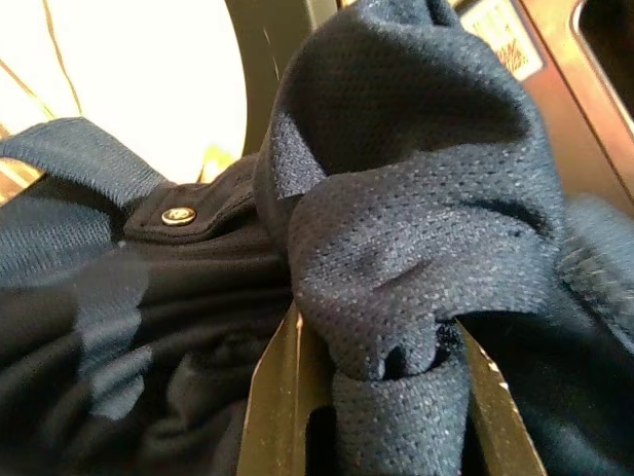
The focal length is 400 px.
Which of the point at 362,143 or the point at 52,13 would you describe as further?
the point at 52,13

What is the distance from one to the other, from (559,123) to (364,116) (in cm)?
17.9

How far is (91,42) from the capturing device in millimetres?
235

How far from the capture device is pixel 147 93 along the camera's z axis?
25.5 centimetres

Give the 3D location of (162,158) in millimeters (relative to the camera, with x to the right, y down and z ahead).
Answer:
(-111, -57, 288)

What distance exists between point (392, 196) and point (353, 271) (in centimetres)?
1.6

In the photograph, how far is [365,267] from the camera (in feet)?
0.255

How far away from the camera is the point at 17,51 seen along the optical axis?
248 millimetres

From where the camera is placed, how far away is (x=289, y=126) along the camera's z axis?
101 mm

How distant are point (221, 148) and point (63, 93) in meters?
0.103

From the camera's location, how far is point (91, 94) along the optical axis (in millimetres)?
252

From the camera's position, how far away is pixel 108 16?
0.748 feet

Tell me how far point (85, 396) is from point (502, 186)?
15.1 centimetres

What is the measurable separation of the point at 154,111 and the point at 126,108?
0.057 ft

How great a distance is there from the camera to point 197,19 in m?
0.230

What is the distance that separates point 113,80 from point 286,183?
0.206m

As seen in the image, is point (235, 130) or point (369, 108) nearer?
point (369, 108)

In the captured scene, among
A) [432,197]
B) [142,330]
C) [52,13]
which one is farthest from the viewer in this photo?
[52,13]

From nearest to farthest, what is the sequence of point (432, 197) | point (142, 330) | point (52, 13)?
point (432, 197) → point (142, 330) → point (52, 13)

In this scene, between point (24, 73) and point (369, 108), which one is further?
point (24, 73)

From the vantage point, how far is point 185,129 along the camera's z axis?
27.3cm

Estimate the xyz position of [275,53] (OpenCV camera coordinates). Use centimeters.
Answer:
(-2.4, -10.7, 23.4)

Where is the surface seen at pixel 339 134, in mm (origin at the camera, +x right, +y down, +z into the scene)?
(5, -25, 97)
